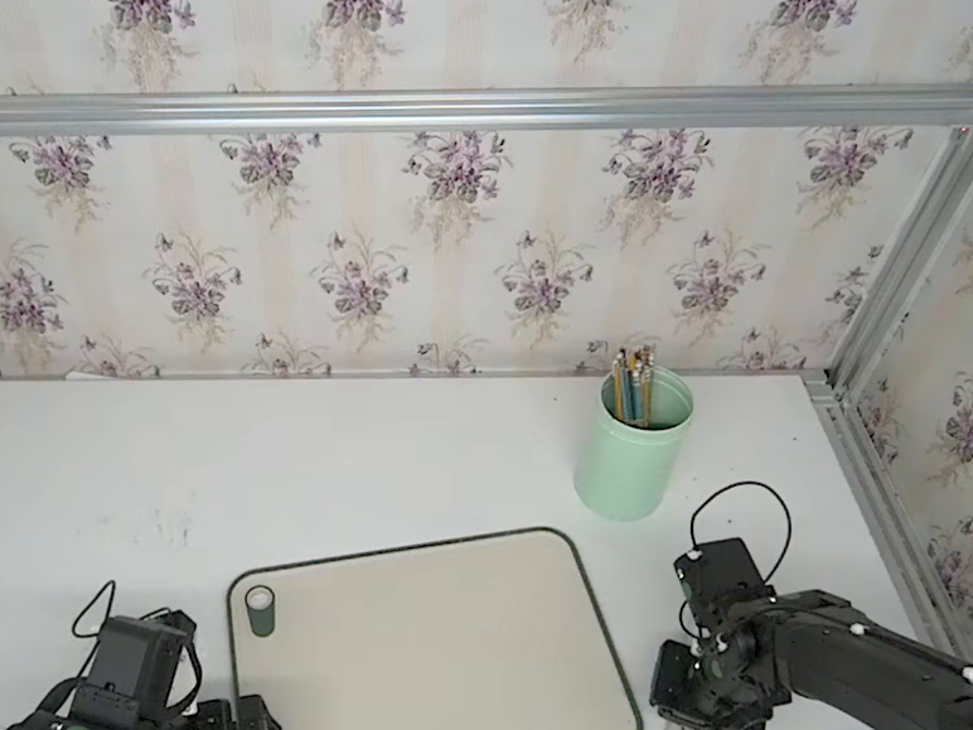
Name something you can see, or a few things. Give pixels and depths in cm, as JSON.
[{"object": "beige green-rimmed cutting board", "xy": [440, 663], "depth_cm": 96.6}, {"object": "mint green pencil cup", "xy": [628, 462], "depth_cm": 102.8}, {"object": "coloured pencils bundle", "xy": [632, 372], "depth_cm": 99.3}]
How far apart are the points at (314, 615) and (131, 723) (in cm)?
35.3
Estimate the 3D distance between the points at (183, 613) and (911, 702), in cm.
55.6
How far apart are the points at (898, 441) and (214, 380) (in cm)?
89.9
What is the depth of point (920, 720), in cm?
53.1
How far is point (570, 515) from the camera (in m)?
1.100
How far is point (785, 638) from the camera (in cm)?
65.2
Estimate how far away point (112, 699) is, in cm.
66.2
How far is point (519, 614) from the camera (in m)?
0.995
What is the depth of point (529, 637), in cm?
99.2
